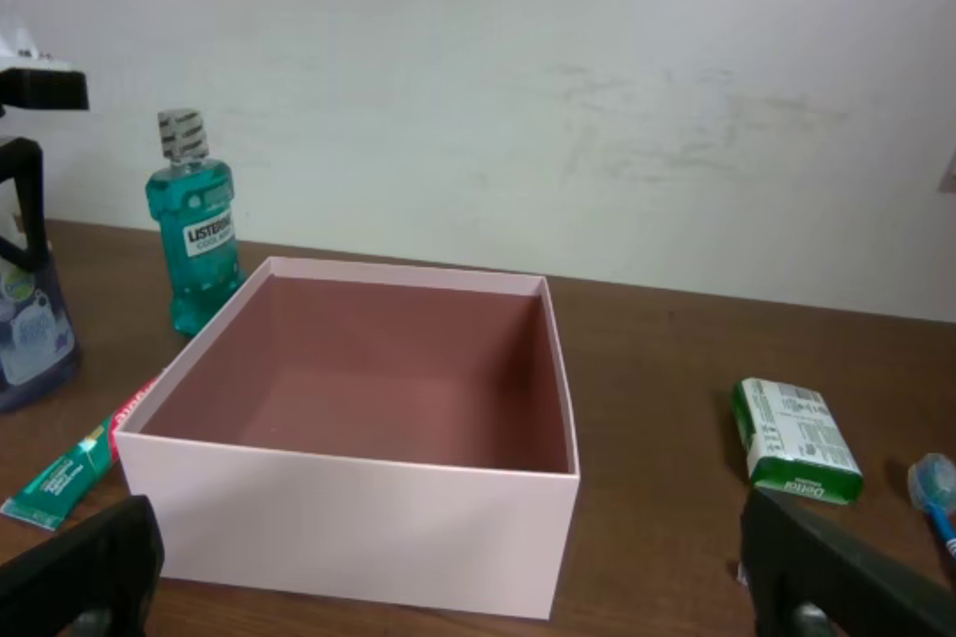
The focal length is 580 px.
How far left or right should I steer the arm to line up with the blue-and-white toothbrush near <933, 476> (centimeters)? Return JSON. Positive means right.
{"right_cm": 29.3}
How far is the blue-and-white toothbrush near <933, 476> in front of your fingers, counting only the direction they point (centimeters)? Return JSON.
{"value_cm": 19.7}
